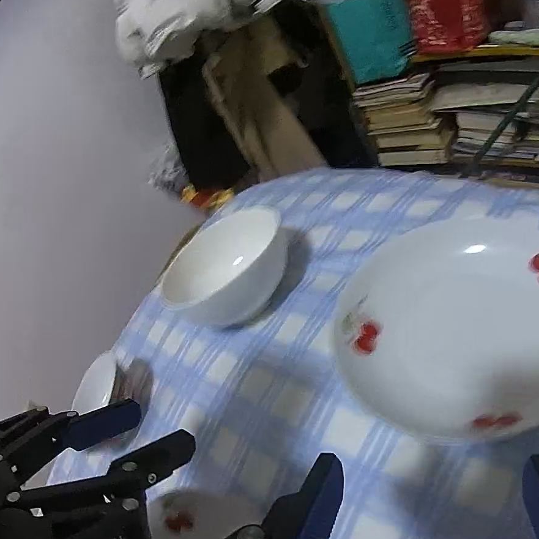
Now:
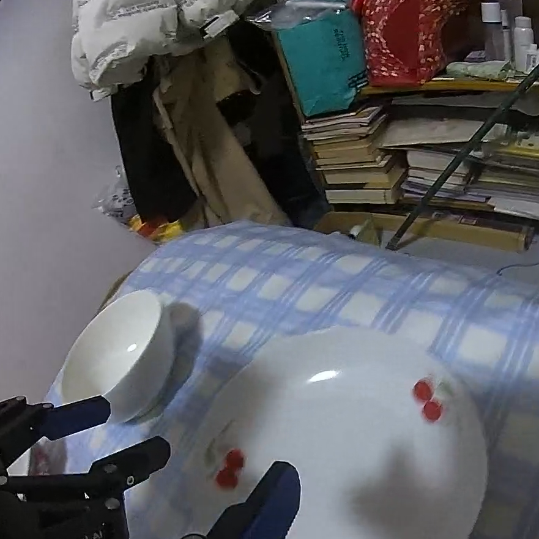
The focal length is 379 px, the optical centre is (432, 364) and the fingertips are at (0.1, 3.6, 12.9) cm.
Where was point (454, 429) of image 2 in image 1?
out of view
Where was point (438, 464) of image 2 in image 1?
out of view
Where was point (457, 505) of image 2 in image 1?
out of view
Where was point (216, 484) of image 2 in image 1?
[355, 348]
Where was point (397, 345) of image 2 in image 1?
[514, 226]
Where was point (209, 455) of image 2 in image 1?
[346, 324]
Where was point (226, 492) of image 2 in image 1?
[363, 356]
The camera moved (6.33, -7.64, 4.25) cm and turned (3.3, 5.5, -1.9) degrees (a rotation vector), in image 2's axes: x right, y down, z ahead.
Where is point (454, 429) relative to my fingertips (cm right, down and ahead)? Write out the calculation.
Same point in image 1: out of view, so can't triangulate
Depth ≈ 22.7 cm
Right of the camera = (x - centre x) * depth / focal length = (454 - 432) * 22.7 / 379 = 1.3 cm
Down from the camera = (y - centre y) * depth / focal length = (429 - 364) * 22.7 / 379 = 3.9 cm
Offset = (right, down, depth) - fingertips = (1.3, 3.9, 22.7) - (0.1, 3.6, 12.9) = (1.2, 0.3, 9.8) cm
Would the fingertips close on that exact spot? no
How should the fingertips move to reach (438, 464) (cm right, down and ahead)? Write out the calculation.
Same point in image 1: out of view, so can't triangulate
Depth ≈ 22.4 cm
Right of the camera ≈ 0.4 cm
Down from the camera ≈ 6.1 cm
Offset = (right, down, depth) - fingertips = (0.4, 6.1, 22.4) - (0.1, 3.6, 12.9) = (0.3, 2.5, 9.5) cm
Would the fingertips close on that exact spot? no
